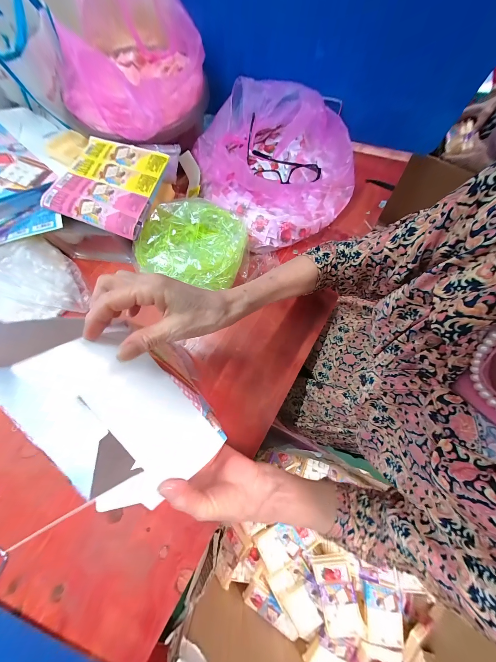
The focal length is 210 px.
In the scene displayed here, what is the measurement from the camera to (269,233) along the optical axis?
40.5cm

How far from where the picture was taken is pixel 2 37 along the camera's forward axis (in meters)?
0.427

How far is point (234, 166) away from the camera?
382mm

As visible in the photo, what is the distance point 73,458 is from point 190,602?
14.75 inches

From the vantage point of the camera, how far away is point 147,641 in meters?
0.283

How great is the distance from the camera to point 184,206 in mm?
379

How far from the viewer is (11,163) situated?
430mm

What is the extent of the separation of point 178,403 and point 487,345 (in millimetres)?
258

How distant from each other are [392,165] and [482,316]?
554mm

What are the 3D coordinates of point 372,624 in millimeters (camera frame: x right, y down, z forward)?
(248, 587, 418)

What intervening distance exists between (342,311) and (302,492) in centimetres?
32.3

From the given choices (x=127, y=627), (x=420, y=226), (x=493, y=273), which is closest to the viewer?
(x=493, y=273)

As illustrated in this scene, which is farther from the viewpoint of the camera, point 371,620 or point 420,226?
point 371,620

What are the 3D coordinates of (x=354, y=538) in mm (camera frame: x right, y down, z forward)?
(127, 247, 250)

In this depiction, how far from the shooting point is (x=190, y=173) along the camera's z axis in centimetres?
45.8

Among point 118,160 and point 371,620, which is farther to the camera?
point 371,620

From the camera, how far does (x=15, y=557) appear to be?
0.318 meters

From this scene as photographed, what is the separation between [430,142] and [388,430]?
0.626 m

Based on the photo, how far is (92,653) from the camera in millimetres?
278

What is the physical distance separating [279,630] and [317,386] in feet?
1.918

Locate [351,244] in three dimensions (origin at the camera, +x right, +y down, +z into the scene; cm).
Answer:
(14.2, -11.9, 28.7)

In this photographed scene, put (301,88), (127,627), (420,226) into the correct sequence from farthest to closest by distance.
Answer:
(301,88), (127,627), (420,226)

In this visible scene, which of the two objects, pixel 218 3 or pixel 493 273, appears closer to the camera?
pixel 493 273
